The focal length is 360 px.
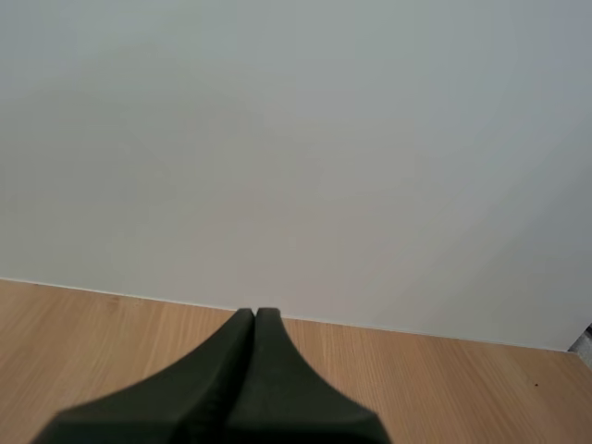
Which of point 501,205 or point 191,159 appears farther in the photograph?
point 501,205

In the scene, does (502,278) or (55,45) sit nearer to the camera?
(55,45)

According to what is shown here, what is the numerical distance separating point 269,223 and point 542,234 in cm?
26.7

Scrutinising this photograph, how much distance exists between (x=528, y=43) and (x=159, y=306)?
15.40 inches

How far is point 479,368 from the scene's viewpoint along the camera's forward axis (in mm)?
389

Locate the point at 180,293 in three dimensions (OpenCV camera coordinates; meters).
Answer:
(-0.121, 0.070, 0.369)

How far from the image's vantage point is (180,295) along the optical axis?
0.370 m

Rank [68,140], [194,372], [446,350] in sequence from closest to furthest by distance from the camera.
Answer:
[194,372] → [68,140] → [446,350]

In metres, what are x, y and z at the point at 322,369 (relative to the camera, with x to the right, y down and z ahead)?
(0.023, 0.138, 0.343)

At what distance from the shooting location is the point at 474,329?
1.365ft

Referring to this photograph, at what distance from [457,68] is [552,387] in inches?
14.11

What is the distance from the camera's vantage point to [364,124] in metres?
0.283

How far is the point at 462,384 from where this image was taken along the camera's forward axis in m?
0.365

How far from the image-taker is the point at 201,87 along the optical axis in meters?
0.263

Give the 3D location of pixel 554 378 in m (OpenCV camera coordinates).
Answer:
(0.289, 0.173, 0.400)

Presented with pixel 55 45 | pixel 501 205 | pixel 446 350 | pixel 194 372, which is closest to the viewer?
pixel 194 372

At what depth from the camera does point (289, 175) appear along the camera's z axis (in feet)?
0.997

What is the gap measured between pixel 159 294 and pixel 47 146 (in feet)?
0.555

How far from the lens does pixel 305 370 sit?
0.077 metres

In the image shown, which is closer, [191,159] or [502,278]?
[191,159]

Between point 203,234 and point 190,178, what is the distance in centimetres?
5.7

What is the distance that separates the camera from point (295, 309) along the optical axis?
387 mm

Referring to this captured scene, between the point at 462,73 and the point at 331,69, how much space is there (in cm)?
9.8
